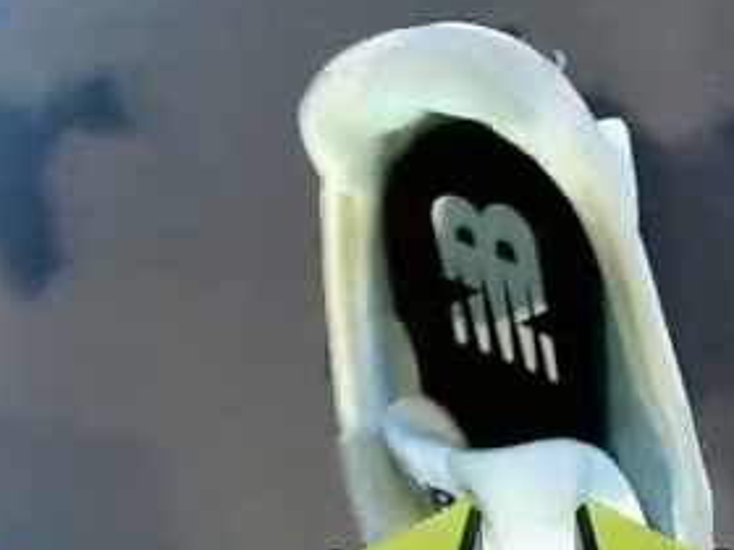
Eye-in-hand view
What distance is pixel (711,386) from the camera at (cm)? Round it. 17cm
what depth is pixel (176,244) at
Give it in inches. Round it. 10in
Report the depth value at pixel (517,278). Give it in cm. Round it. 15cm
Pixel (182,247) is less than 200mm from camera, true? No
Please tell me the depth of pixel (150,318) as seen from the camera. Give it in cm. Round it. 25cm
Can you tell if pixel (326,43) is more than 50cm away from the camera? No
